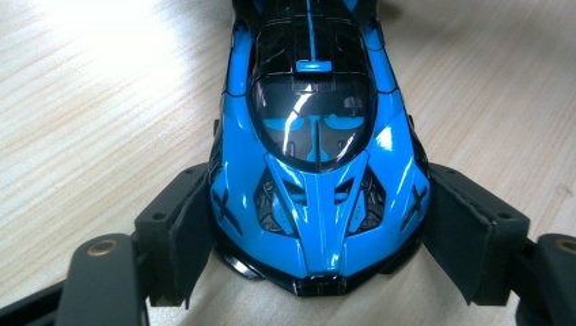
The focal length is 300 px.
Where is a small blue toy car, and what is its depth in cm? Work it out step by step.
Pixel: (318, 182)
Opposite edges: (213, 147), (421, 147)
Size in the image = 421 − 213 = 208 px
Actual size ≈ 6.0 cm
Distance from the camera = focal length × actual size / size in the image = 300 × 6.0 / 208 = 8.7 cm
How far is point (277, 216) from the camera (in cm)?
7.7
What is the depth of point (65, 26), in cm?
16.0
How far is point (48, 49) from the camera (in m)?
0.151
